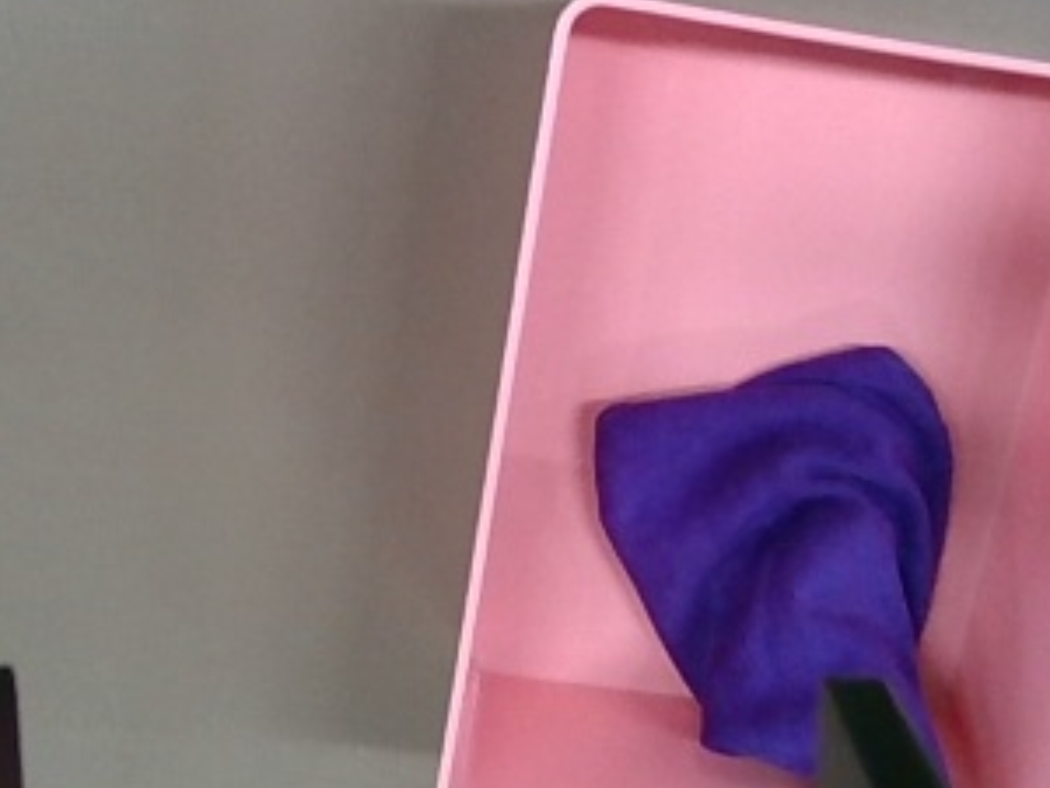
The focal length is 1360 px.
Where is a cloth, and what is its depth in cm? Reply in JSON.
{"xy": [778, 541], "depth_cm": 56.8}
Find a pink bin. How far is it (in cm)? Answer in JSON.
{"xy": [796, 120], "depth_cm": 55.3}
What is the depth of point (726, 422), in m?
0.572
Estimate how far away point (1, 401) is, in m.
0.574
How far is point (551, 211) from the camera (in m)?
0.560
